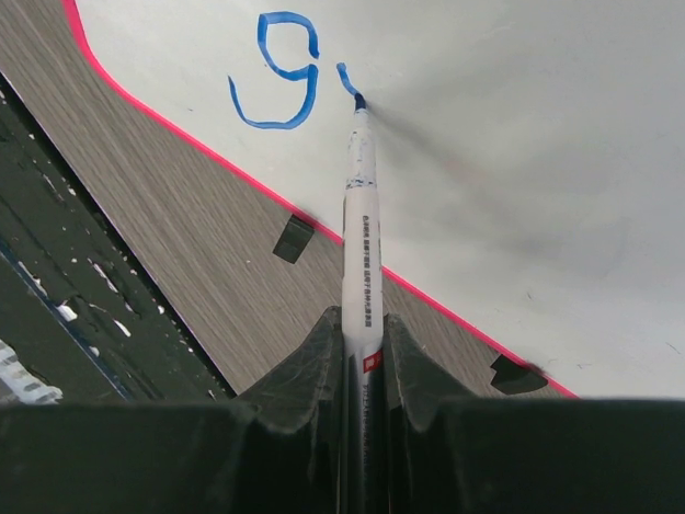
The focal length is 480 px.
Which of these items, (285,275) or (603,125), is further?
(285,275)

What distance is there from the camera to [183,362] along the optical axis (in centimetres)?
30.5

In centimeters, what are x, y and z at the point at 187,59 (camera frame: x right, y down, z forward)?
(-5.6, -7.2, 17.7)

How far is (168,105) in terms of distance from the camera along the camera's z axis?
211 millimetres

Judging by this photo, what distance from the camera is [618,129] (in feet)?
0.367

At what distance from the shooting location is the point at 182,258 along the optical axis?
27.9 centimetres

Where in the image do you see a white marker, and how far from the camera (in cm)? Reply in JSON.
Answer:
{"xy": [361, 214], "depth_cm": 12.7}

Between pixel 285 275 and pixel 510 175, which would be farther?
pixel 285 275

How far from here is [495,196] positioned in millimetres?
155

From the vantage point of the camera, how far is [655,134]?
0.108 m

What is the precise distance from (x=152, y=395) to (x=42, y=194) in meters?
0.140

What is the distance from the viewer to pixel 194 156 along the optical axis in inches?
10.12

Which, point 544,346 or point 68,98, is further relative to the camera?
point 68,98

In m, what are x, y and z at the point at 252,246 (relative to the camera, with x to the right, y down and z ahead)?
(-0.050, -0.006, 0.272)

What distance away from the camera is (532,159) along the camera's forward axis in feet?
0.439

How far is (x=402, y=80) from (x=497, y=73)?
28 millimetres

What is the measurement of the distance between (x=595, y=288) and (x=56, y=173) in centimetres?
27.2

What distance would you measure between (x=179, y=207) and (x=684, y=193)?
23.4 cm
